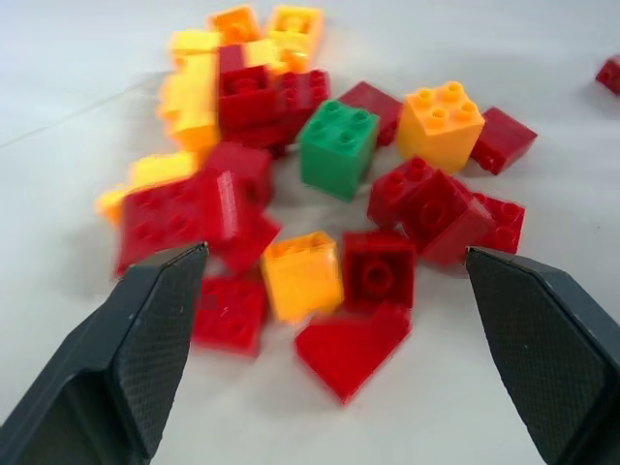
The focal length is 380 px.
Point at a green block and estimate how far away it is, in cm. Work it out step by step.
Position in the image: (338, 144)
Opposite edges: (317, 189), (353, 108)
Apparent span = √((353 - 317)² + (189 - 108)²) = 89 px
Real span ≈ 4.6 cm
Distance from the camera = focal length × real span / apparent span = 380 × 4.6 / 89 = 19.6 cm
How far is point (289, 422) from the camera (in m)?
0.151
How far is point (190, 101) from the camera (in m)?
0.215
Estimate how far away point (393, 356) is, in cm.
16.3
